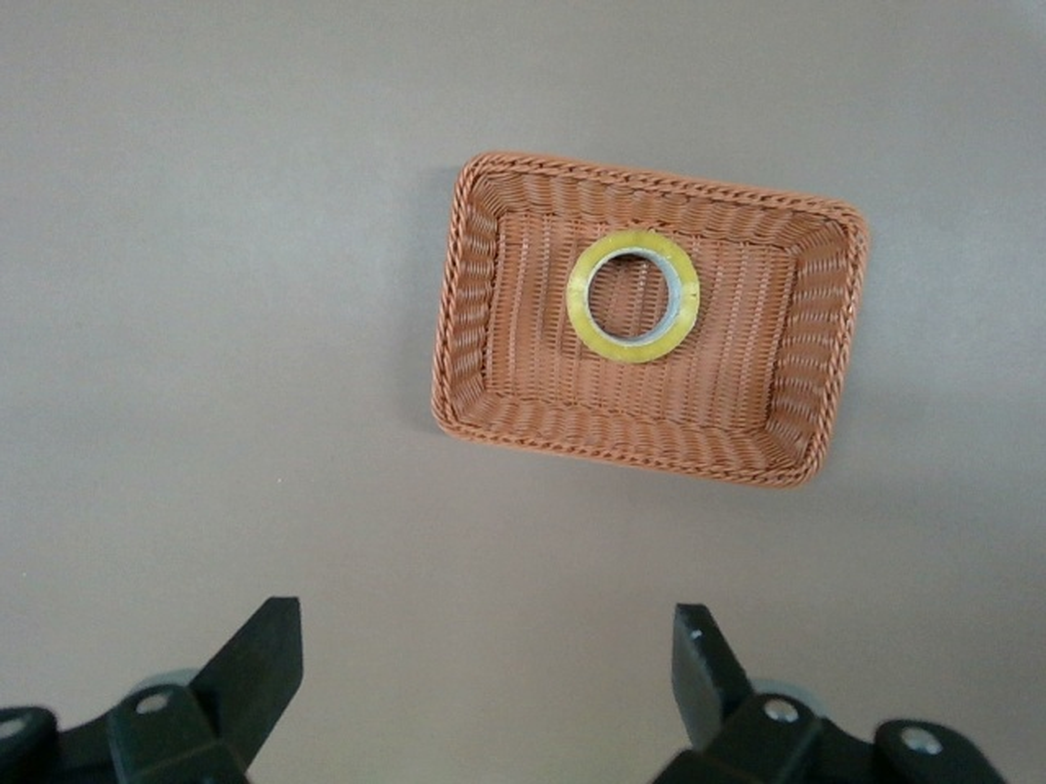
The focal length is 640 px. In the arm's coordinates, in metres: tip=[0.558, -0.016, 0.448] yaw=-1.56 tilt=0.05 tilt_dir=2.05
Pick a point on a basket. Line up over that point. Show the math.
Basket: at (652, 180)
Going straight down, the gripper lands at: (539, 413)
Offset right in the picture: about 0.098 m
Offset up in the picture: about 0.199 m
Picture right, in the arm's axes = (cos(yaw), sin(yaw)) = (cos(-1.56), sin(-1.56)) = (0.011, -1.000)
Picture up, in the arm's axes = (-sin(yaw), cos(yaw)) = (1.000, 0.011)
Move = offset right * picture right + offset up * picture up = 0.098 * (0.011, -1.000) + 0.199 * (1.000, 0.011) = (0.200, -0.096) m
Target = tip + move = (0.558, -0.016) + (0.200, -0.096) = (0.758, -0.112) m
Length of the move = sqrt(0.200^2 + (-0.096)^2) = 0.222 m
Lined up to begin with (within 0.02 m)? 0.222 >= 0.02, so no
